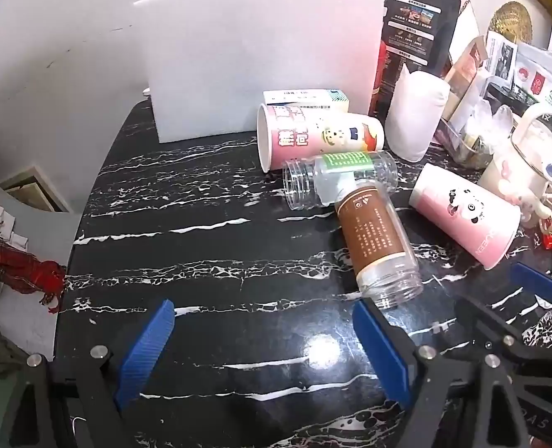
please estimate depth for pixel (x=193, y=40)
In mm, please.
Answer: 277
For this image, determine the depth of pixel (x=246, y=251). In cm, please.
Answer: 27.2
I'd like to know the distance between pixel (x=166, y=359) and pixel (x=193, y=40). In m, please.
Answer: 0.396
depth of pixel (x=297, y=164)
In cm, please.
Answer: 26.6
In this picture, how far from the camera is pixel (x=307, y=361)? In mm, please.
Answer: 204
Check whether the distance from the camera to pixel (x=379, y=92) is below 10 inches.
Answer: Nope.
